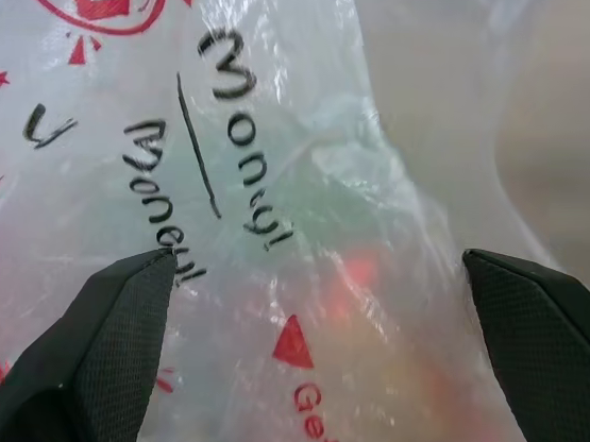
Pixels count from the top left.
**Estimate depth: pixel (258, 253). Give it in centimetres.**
11.9

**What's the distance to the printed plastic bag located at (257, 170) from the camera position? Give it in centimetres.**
11.8

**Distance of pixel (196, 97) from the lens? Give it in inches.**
4.6

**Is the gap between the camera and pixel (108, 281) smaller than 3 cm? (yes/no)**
No.

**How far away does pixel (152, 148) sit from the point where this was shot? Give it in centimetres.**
11.8

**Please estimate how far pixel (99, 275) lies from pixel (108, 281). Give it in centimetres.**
0.5

